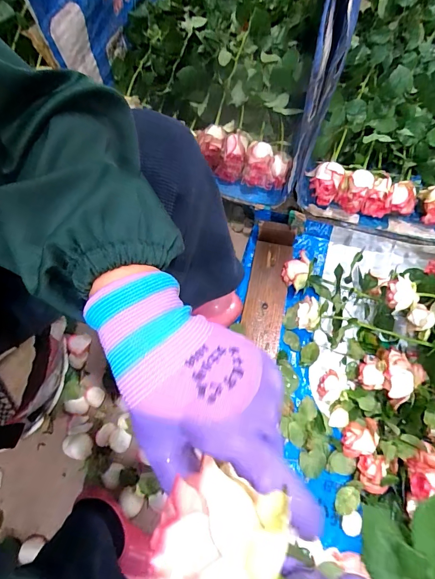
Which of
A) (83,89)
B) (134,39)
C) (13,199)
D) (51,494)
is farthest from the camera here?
(134,39)

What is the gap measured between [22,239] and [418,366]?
0.620 meters

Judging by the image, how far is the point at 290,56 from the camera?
64.2 cm

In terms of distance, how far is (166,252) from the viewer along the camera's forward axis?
10.21 inches

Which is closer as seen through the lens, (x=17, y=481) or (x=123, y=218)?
(x=123, y=218)

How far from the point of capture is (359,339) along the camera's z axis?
2.253 feet

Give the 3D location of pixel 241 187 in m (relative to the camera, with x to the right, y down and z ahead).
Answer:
(0.050, -0.210, 0.715)

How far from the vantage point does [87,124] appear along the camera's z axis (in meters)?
0.272

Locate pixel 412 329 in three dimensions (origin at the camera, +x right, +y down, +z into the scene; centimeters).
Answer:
(34.4, 7.0, 61.9)

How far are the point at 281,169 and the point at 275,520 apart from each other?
0.594 metres

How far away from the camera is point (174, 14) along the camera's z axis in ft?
2.413

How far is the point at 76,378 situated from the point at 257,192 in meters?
0.509

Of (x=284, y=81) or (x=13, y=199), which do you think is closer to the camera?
(x=13, y=199)

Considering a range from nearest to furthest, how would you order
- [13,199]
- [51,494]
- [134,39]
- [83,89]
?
1. [13,199]
2. [83,89]
3. [51,494]
4. [134,39]

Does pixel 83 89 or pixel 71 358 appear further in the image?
pixel 71 358

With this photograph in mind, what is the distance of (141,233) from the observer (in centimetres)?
24.2

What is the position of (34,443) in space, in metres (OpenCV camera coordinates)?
(-0.330, 0.278, 0.656)

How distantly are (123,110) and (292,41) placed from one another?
24.80 inches

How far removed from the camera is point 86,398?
677 mm

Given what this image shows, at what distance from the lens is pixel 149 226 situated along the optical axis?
24.8 cm

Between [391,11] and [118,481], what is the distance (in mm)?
1083

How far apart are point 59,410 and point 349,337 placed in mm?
570

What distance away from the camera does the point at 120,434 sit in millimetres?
647
